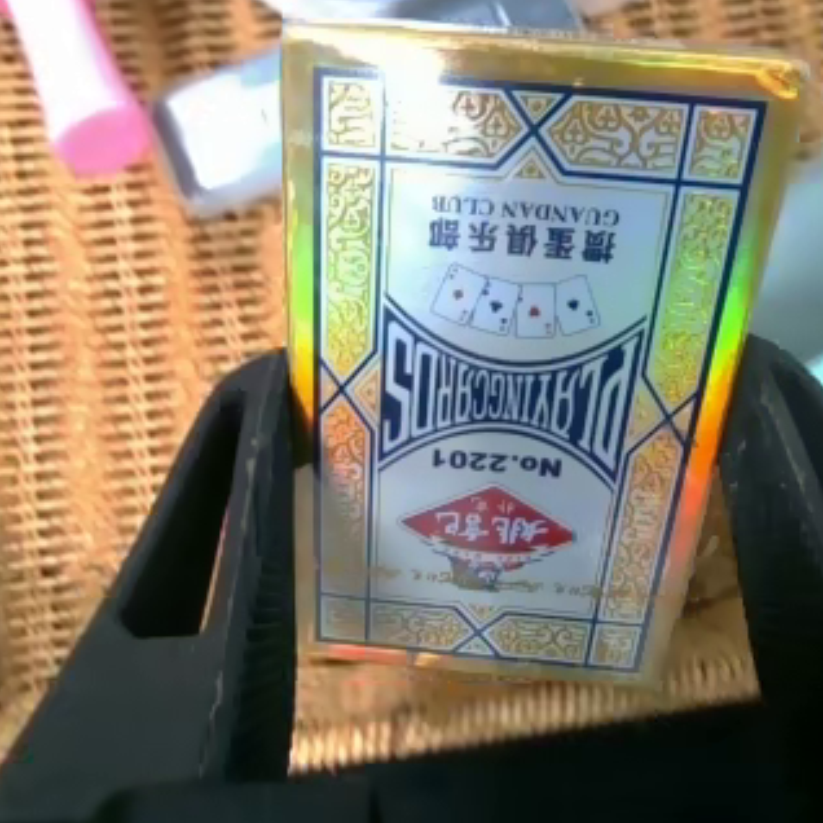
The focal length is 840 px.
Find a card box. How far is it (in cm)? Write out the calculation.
Location: (513, 363)
Edge pixels: (289, 334), (733, 371)
Apparent span = sqrt((733 - 289)^2 + (371 - 334)^2) = 446 px
True span: about 5.6 cm
Depth = focal length * true span / apparent span = 840 * 5.6 / 446 = 10.5 cm
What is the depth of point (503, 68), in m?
0.091
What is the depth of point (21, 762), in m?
0.066
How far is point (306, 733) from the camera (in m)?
0.174
